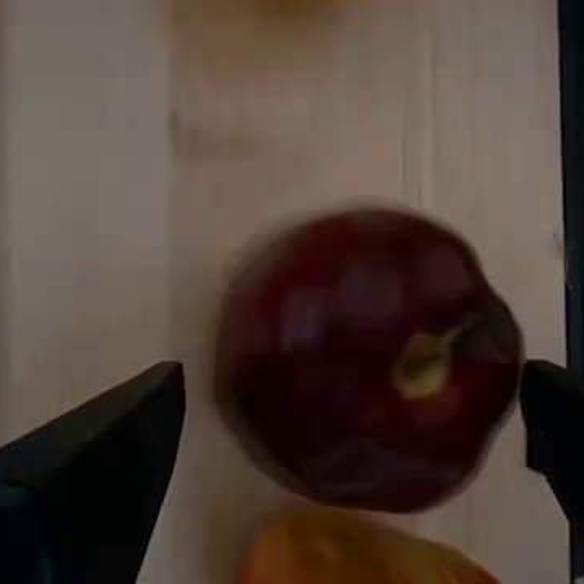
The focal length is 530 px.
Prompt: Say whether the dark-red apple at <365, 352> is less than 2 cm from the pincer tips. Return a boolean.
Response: true

